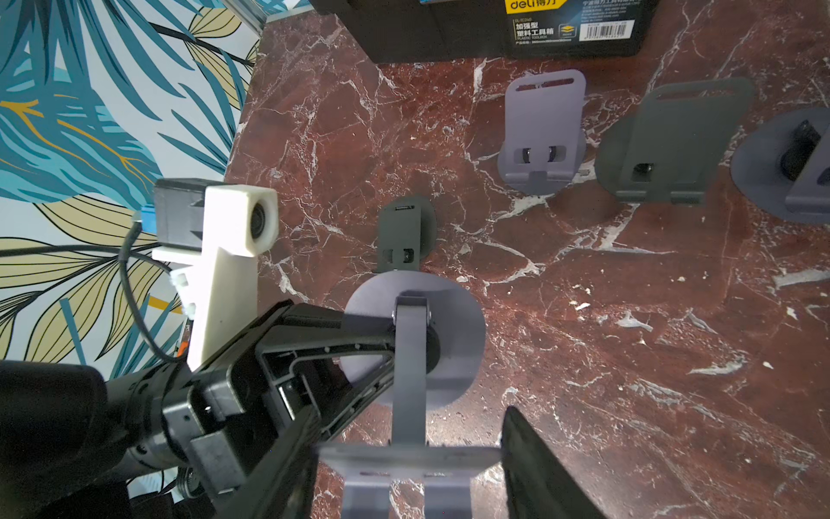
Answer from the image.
the grey phone stand at (543, 148) overall length: 0.115m.
the grey phone stand at (543, 148) camera range: 0.259m.
